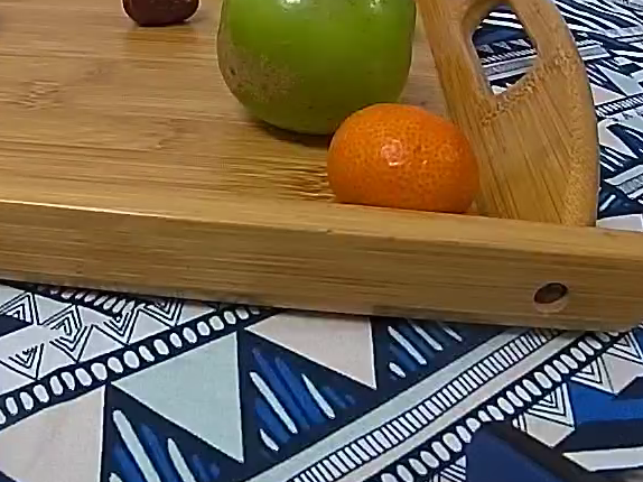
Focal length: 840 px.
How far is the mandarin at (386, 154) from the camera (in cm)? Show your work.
Actual size ≈ 3.5 cm
Edges: (328, 150), (477, 162)
Apparent size = √((477 − 328)² + (162 − 150)²) = 149 px
Depth = focal length × actual size / apparent size = 840 × 3.5 / 149 = 19.7 cm
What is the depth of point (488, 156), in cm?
22.9
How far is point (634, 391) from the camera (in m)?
0.175
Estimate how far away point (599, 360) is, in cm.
18.3
